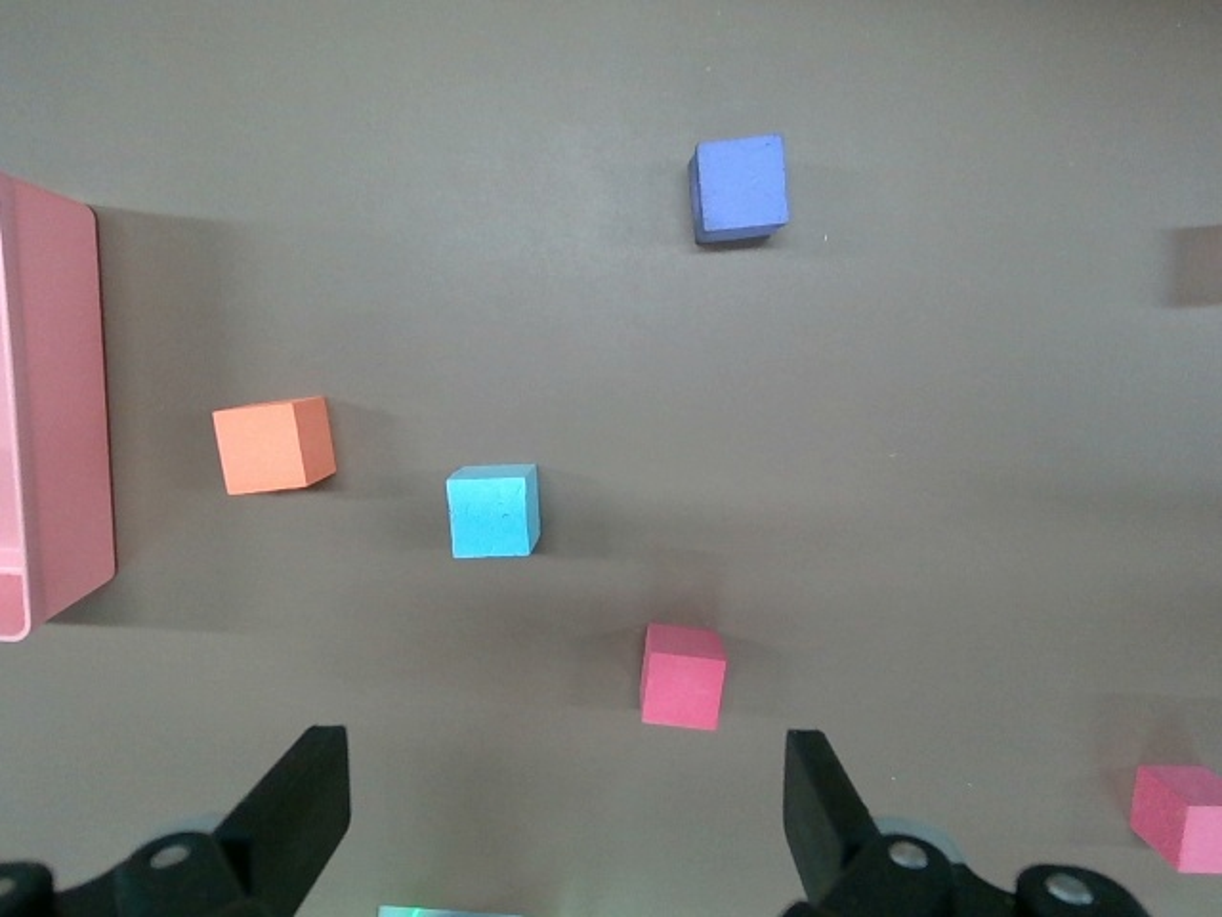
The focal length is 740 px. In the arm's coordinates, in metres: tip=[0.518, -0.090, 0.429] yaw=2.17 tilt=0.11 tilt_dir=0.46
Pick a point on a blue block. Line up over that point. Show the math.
Blue block: pixel (739, 201)
Going straight down, the gripper lands at: (612, 436)
Error right in the picture: about 0.092 m
Error up in the picture: about 0.171 m
Picture right, in the arm's axes = (cos(yaw), sin(yaw)) = (cos(2.17), sin(2.17)) = (-0.564, 0.826)
Picture up, in the arm's axes = (-sin(yaw), cos(yaw)) = (-0.826, -0.564)
Move = error right * picture right + error up * picture up = 0.092 * (-0.564, 0.826) + 0.171 * (-0.826, -0.564) = (-0.193, -0.020) m
Target = tip + move = (0.518, -0.090) + (-0.193, -0.020) = (0.325, -0.110) m
Distance to move = sqrt((-0.193)^2 + (-0.020)^2) = 0.194 m
Lined up already (within 0.02 m)? 0.194 >= 0.02, so no
